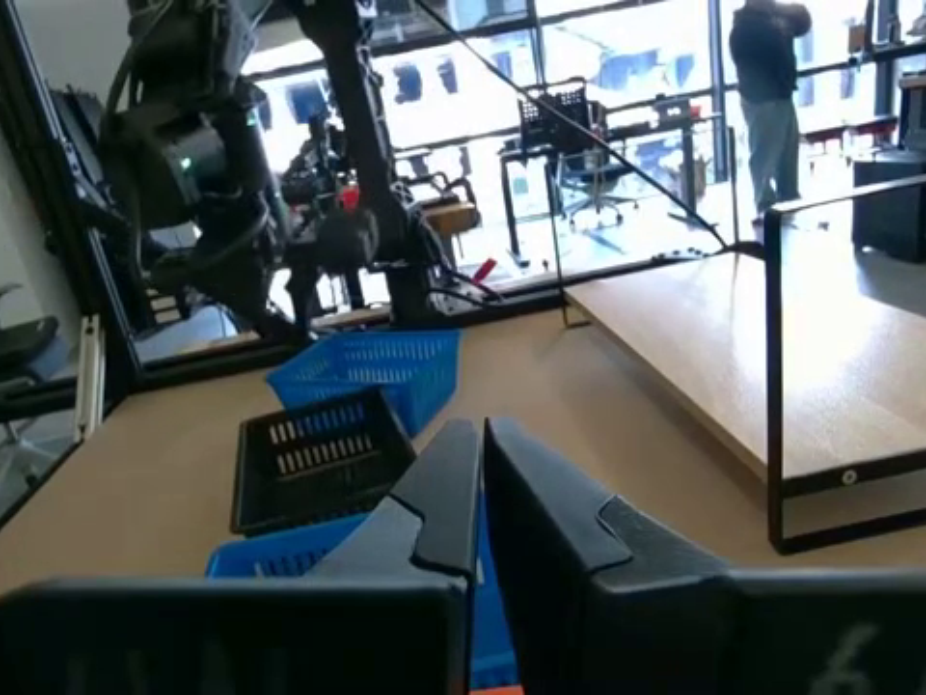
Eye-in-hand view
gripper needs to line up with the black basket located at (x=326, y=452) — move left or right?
Left.
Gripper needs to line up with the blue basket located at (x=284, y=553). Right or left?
Left.
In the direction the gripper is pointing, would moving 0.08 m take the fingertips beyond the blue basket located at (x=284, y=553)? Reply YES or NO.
NO.
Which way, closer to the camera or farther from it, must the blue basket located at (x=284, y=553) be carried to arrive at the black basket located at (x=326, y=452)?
Farther.
